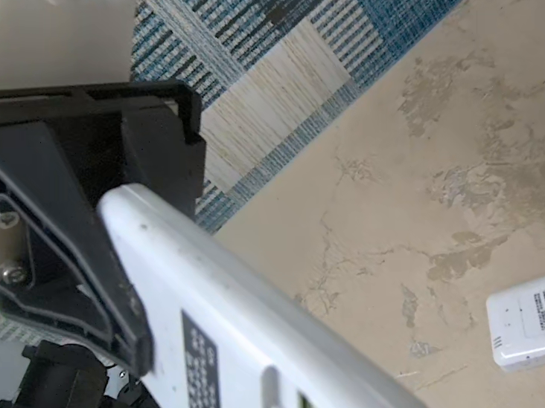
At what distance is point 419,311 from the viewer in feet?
1.32

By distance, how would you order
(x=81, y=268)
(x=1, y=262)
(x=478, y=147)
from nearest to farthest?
(x=81, y=268)
(x=1, y=262)
(x=478, y=147)

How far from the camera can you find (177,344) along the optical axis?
12.9 centimetres

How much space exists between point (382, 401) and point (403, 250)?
0.39 m

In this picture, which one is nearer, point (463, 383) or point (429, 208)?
point (463, 383)

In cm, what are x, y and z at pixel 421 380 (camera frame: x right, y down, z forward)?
(11.3, 12.4, 36.7)

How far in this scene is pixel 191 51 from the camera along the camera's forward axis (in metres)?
0.69

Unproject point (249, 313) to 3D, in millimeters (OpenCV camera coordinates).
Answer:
(-3, 19, 99)

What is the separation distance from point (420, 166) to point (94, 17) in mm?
386

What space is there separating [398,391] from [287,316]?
2.5 cm

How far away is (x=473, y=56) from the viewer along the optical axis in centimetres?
54.4

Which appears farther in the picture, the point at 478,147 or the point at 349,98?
the point at 349,98

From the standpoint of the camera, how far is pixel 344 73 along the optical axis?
0.74m

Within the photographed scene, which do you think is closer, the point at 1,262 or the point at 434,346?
the point at 1,262

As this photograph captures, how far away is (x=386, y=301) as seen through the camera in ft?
1.43

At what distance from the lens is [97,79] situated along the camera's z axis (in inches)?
8.08

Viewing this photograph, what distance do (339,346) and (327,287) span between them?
41.9cm

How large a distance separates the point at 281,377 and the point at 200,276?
0.03m

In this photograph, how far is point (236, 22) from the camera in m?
0.68

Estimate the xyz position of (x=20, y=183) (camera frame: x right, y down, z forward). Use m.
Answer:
(-0.070, -0.006, 0.162)

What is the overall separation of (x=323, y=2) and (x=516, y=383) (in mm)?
531

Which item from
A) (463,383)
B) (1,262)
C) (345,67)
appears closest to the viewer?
(1,262)

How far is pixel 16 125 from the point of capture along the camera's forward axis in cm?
17.3
